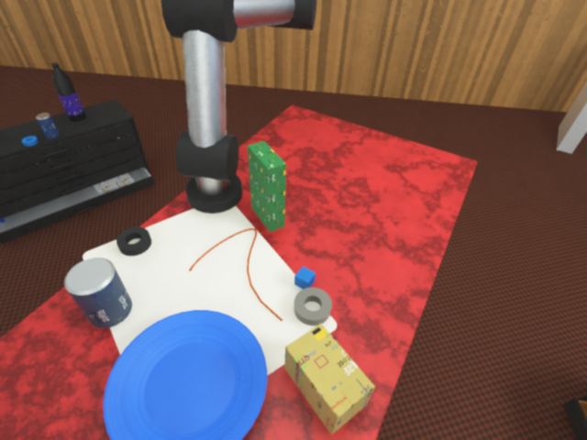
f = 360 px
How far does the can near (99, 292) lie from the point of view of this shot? 56.6 cm
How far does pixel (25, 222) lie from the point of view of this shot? 208.1 cm
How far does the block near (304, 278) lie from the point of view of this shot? 68.4 cm
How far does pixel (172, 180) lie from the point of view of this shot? 241.7 cm
